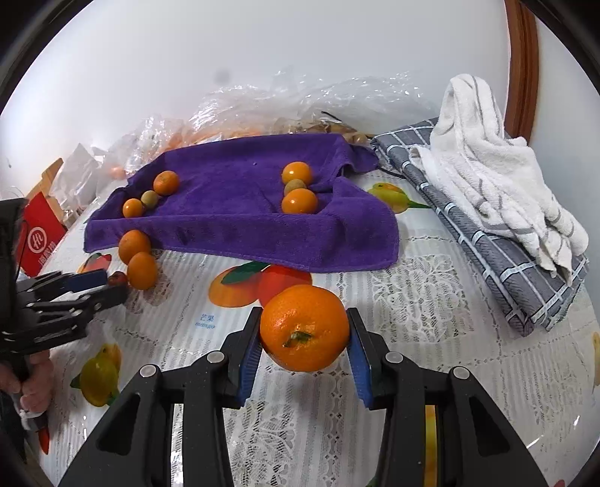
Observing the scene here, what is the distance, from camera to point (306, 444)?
0.096m

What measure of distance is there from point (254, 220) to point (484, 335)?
0.199m

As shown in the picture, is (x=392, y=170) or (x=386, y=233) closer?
(x=386, y=233)

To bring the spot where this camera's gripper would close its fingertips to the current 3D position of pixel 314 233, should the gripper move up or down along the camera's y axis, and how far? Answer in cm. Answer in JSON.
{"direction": "up", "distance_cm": 5.3}

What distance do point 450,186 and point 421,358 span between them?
16.7cm

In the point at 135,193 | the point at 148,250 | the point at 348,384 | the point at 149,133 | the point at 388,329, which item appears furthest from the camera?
the point at 149,133

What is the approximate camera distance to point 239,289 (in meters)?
0.176

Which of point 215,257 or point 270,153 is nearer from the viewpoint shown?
point 215,257

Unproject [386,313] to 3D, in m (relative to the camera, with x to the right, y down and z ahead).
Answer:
(0.057, 0.041, 0.150)

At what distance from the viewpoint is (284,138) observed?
12.35 inches

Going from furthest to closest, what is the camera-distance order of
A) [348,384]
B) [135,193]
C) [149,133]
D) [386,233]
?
[149,133]
[135,193]
[386,233]
[348,384]

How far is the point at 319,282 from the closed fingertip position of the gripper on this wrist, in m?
0.048

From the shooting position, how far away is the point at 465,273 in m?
0.164

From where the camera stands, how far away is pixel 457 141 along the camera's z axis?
0.193 meters

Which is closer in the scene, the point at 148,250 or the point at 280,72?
the point at 148,250

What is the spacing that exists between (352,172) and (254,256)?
17.7 centimetres

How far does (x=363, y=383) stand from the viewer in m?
0.070

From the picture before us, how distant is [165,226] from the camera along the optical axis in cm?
19.3

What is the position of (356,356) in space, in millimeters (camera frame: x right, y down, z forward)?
(21, 41, 86)

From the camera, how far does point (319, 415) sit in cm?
10.9

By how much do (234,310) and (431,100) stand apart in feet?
1.333

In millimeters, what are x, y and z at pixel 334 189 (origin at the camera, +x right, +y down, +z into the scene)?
(28, -61, 208)

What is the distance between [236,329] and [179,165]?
0.332m

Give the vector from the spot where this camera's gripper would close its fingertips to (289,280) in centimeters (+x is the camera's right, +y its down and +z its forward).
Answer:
(-1.3, -1.7, 4.8)

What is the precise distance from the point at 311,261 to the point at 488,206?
6.75 inches

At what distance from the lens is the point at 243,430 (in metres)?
0.102

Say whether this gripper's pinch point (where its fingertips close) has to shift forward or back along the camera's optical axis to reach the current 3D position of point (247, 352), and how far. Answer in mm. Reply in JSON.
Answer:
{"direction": "back", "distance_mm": 50}
